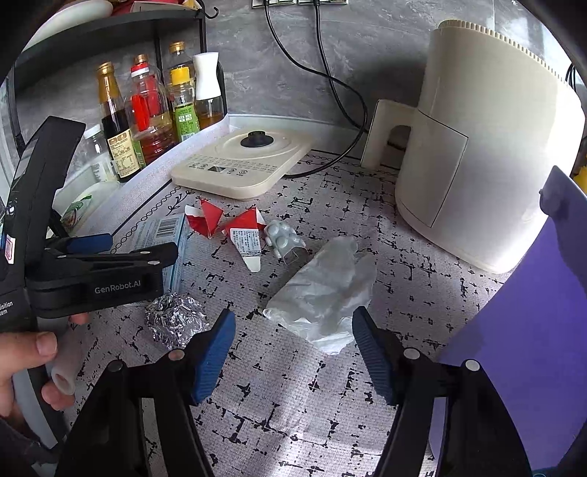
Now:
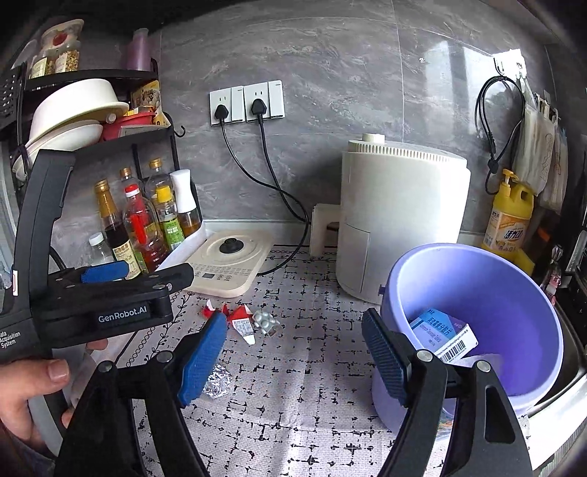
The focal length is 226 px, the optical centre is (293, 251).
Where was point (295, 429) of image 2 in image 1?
[294, 438]
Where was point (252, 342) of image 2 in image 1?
[256, 268]
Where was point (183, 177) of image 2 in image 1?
[209, 59]
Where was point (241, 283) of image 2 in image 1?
[259, 180]
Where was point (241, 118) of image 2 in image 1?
[291, 0]
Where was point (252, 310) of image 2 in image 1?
[267, 220]
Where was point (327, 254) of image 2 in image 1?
[381, 172]
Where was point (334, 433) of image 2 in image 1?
[354, 453]
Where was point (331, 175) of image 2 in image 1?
[400, 78]
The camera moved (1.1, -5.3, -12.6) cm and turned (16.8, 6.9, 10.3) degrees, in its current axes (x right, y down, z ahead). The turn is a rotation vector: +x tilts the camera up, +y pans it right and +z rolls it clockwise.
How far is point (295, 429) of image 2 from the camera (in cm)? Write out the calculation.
Match in image 1: (294, 438)
Lens distortion: too large to triangulate
Estimated depth ≈ 19.7 cm
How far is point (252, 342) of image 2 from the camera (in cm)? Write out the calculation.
Match in image 1: (256, 268)
Lens distortion: too large to triangulate
Estimated depth ≈ 31.2 cm
